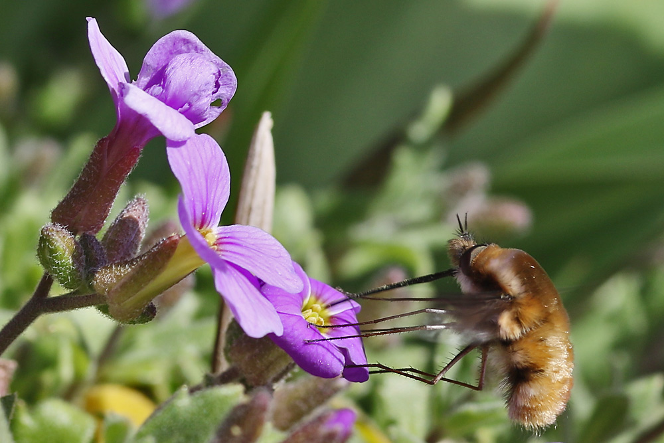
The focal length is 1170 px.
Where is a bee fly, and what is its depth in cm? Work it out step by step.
Pixel: (501, 327)
Endpoints: (449, 242), (567, 399)
Apparent size = √((567 - 449)² + (399 - 242)²) = 196 px
Actual size ≈ 1.1 cm
Distance from the camera = focal length × actual size / apparent size = 1170 × 1.1 / 196 = 6.6 cm
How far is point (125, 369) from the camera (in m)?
0.079
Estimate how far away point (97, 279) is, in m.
0.058
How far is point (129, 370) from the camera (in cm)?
8.0
